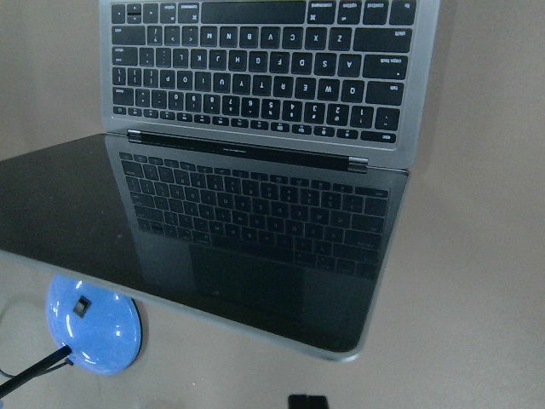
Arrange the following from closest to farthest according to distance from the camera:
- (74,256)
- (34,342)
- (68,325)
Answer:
(74,256) < (68,325) < (34,342)

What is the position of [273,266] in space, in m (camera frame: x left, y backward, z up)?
(0.000, -0.172, -0.028)

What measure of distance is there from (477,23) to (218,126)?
0.21 m

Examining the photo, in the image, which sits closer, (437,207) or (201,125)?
(437,207)

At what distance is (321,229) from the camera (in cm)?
20.6

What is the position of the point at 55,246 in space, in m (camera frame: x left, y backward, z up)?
(0.102, -0.184, -0.020)

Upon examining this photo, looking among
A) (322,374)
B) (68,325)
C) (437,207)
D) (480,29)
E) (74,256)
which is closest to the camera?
(74,256)

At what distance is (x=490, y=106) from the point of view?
277mm

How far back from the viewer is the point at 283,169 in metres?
0.30

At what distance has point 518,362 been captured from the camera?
0.994 feet

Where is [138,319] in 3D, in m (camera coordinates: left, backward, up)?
(0.152, -0.443, -0.130)

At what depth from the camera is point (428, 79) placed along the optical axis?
0.29 metres

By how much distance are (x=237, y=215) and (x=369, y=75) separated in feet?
0.51

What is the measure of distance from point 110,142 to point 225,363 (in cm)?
25.0

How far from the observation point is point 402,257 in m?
0.32

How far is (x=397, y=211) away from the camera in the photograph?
9.00 inches

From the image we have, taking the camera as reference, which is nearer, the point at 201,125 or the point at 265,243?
the point at 265,243

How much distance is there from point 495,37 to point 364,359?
0.28 meters

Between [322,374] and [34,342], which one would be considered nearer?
[322,374]

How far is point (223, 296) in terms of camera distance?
0.501ft

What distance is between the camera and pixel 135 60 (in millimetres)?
370

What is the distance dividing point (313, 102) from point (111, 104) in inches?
8.24

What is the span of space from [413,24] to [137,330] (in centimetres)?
40.4
